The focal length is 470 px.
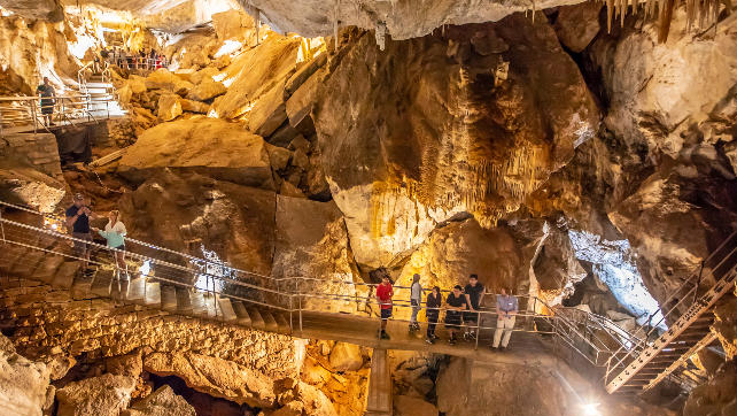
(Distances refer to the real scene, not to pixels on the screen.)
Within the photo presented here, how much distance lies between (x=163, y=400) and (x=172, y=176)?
5004 mm

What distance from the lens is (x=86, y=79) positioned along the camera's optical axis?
665 inches

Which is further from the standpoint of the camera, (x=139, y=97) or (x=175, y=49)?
(x=175, y=49)

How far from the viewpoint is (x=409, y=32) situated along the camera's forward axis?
7350 millimetres

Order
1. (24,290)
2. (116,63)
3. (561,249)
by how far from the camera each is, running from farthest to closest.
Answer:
(116,63)
(561,249)
(24,290)

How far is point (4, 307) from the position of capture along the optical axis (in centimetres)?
584

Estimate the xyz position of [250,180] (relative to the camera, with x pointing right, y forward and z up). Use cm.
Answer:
(-277, 1095, 63)

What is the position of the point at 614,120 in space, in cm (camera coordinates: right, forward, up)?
(475, 925, 169)

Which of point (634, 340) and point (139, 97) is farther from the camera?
point (139, 97)

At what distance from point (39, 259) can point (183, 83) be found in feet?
38.9

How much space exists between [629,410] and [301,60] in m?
12.1

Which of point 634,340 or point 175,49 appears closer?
point 634,340

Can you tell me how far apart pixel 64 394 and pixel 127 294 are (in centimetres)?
143

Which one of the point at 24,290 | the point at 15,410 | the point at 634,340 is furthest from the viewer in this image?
the point at 634,340

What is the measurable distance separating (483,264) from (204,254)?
18.9 ft

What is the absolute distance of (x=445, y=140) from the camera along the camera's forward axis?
902 centimetres

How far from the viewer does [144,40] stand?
2096 centimetres

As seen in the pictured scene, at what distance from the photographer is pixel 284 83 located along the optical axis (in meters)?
13.0

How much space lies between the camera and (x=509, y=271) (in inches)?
393

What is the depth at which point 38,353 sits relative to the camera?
583 cm

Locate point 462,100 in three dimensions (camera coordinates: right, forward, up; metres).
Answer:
(1.71, 8.69, 1.96)

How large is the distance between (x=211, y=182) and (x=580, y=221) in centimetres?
821

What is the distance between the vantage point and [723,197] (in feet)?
26.1
